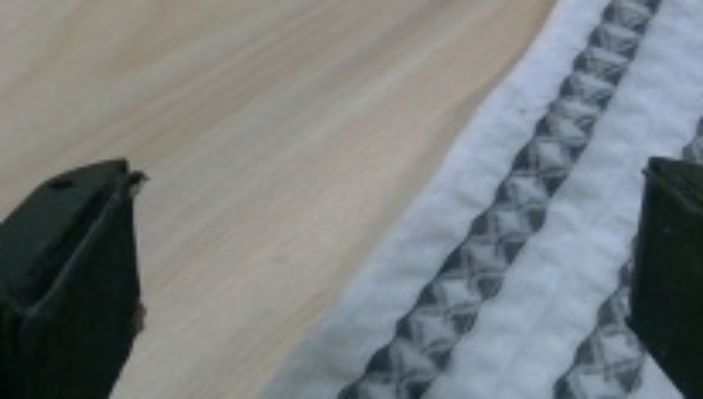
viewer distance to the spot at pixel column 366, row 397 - 157 millimetres
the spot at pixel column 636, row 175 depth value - 188 millimetres
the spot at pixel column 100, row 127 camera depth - 183 millimetres
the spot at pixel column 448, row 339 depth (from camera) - 164 millimetres
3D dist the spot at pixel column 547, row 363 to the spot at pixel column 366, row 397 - 40 millimetres
